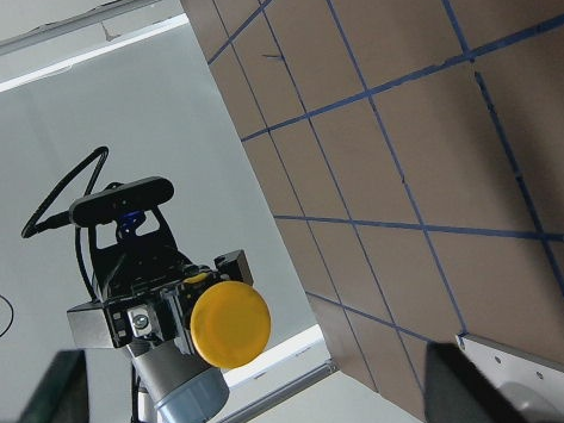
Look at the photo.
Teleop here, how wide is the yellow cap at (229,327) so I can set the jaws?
~1.4 in

